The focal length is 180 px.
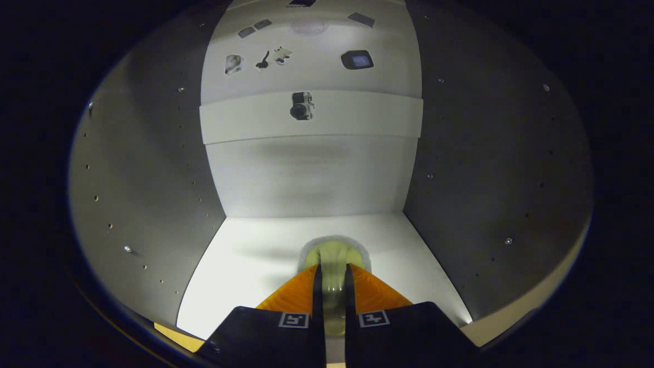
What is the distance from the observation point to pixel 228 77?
0.642 feet

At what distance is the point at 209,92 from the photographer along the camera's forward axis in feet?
0.661

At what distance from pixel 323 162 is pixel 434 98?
209 mm

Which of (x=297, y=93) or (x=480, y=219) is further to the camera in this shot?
(x=297, y=93)

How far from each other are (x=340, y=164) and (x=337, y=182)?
0.123ft

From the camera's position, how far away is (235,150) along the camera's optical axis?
0.829 ft

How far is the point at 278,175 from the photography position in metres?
0.279

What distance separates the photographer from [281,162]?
10.58 inches

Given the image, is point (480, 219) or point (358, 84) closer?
point (480, 219)

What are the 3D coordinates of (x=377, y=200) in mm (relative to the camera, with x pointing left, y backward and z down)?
(-92, -317, 34)

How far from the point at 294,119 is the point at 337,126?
0.064m

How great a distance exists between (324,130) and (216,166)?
0.642 feet

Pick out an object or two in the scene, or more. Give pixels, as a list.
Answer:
- white cabinet floor [241, 270]

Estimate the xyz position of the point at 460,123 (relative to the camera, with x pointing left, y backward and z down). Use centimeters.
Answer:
(-16.1, -15.9, -8.6)

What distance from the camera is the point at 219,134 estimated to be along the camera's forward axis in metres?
0.237

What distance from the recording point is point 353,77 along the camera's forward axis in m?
0.214

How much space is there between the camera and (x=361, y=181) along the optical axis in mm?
295
